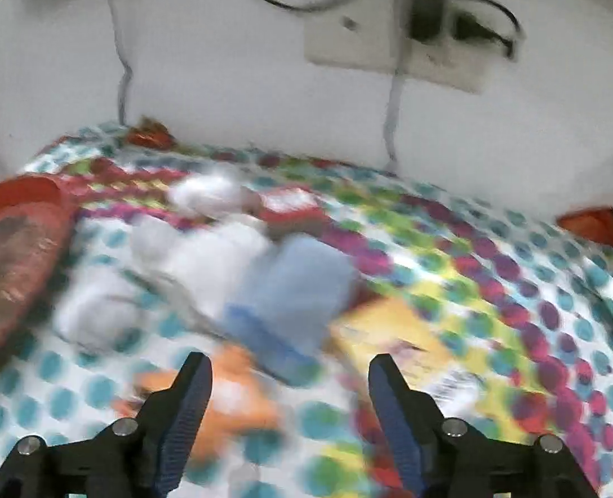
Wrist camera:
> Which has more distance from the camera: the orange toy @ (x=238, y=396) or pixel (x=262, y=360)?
Pixel (x=262, y=360)
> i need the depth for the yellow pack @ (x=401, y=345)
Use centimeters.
18.6 cm
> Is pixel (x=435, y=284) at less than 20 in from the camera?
Yes
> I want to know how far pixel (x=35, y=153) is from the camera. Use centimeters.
57.6 cm
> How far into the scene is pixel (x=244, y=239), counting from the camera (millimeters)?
228 mm
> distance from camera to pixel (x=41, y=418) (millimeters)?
163 mm
